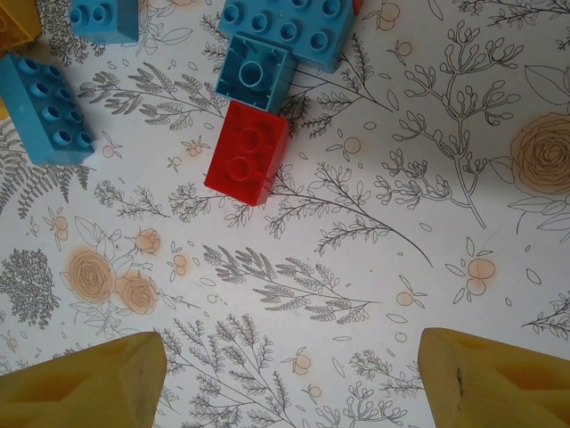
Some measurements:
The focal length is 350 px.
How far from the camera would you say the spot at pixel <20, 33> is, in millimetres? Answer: about 224 mm
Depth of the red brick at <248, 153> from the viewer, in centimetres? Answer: about 18.3 cm
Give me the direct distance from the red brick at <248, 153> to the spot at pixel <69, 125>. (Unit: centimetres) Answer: about 12.7 cm
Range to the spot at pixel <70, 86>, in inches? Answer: about 9.1 in
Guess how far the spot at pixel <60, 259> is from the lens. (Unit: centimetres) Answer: about 25.2 cm
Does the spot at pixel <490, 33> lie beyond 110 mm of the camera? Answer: yes
